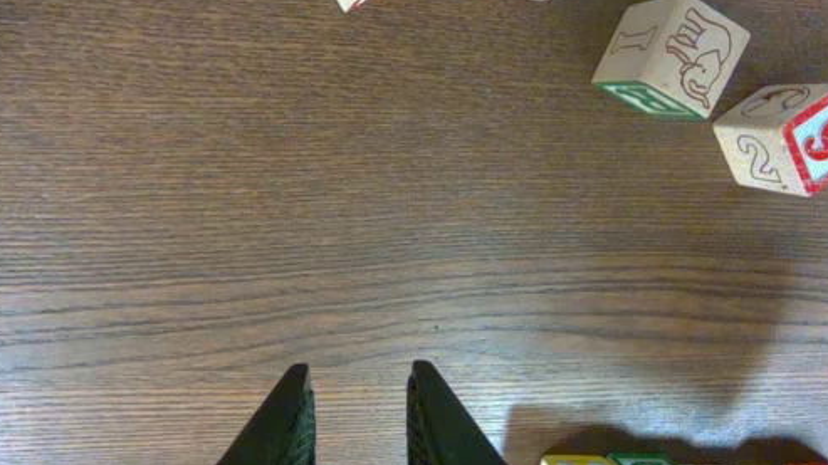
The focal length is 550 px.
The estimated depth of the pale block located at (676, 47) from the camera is 17.4 cm.
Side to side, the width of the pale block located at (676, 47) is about 3.9 cm.
